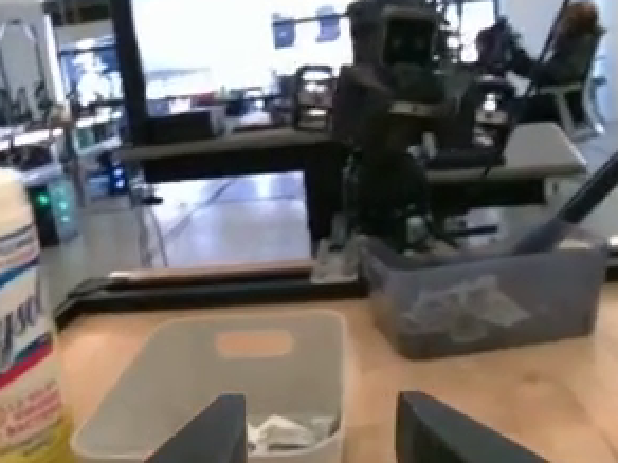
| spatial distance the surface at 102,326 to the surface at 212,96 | 68.5 cm |
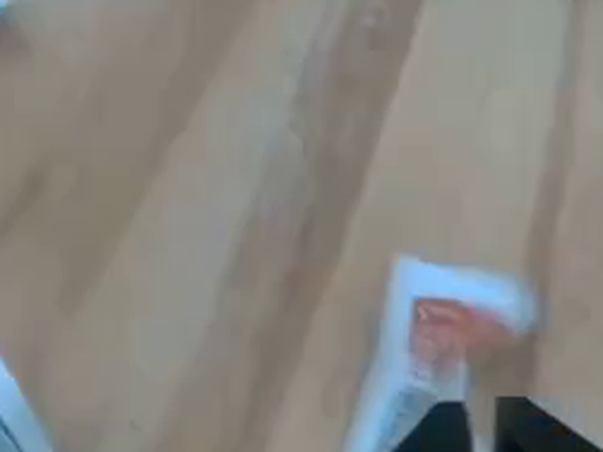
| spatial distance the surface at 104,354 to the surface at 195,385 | 2.0 cm |
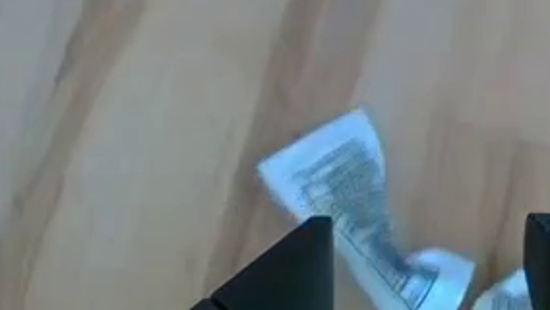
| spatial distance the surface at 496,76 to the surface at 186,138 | 8.7 cm |
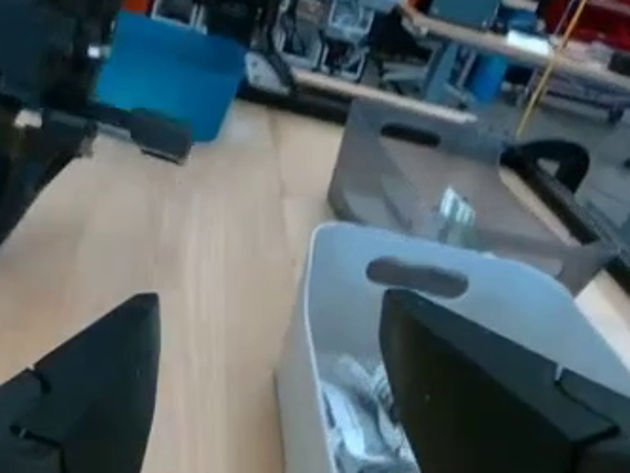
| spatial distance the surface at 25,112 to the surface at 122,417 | 27.1 cm |
